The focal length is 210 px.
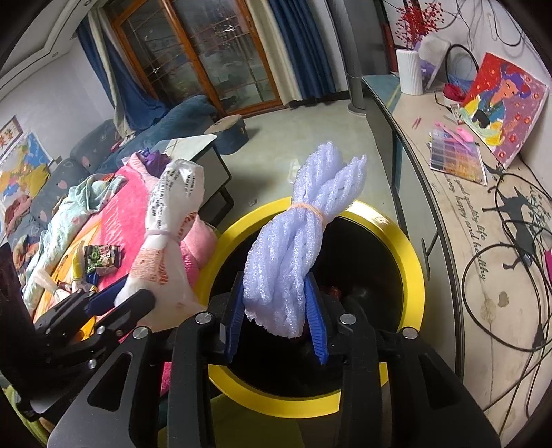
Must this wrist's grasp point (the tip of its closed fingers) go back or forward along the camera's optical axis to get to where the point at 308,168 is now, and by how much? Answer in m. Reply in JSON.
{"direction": "forward", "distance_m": 0.024}

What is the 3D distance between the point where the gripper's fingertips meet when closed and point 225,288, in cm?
18.3

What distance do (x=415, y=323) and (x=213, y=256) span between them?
0.824 feet

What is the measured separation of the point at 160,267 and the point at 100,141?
127.25 inches

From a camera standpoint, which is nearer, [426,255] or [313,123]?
[426,255]

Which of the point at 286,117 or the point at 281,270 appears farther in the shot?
the point at 286,117

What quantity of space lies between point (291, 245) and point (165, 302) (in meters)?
0.10

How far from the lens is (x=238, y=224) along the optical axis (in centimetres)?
30.4

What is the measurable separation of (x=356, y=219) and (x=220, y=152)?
62.93 inches

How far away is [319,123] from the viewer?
1.53 metres

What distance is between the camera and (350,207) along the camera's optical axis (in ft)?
0.84

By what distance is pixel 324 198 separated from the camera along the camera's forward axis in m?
0.14

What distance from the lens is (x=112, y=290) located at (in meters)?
0.13

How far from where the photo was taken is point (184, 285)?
15.3cm

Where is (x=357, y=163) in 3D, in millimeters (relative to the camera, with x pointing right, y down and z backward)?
(64, -48, -150)

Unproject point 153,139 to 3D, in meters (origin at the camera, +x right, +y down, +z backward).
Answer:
(-1.023, -0.740, -1.469)

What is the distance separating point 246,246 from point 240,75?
94.45 inches

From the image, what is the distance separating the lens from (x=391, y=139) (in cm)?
56.4

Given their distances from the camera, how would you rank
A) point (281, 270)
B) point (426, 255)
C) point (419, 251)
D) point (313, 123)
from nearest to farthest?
point (281, 270) < point (426, 255) < point (419, 251) < point (313, 123)

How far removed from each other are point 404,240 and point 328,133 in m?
1.39

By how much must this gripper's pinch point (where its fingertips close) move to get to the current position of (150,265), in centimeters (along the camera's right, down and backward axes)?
(-9.3, -0.8, -0.8)

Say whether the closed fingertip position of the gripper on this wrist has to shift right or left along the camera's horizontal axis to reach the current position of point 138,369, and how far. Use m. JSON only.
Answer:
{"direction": "left", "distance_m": 0.043}

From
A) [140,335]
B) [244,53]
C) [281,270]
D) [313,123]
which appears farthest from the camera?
[244,53]

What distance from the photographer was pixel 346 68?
1.24 metres

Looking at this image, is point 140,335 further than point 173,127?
No

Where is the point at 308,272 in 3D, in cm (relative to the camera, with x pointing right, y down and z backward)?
(1.9, 2.6, -11.6)

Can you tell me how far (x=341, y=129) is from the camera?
1385 mm
